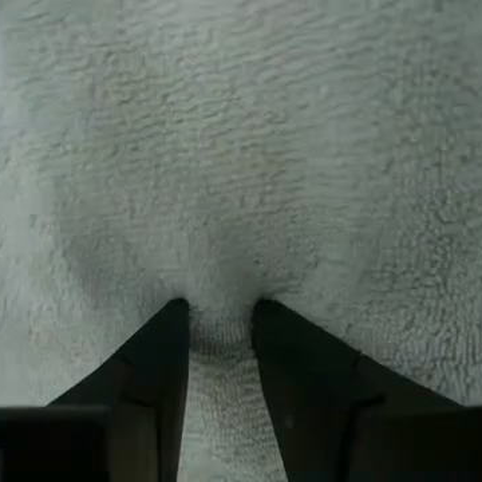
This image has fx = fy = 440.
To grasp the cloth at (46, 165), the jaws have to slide left.
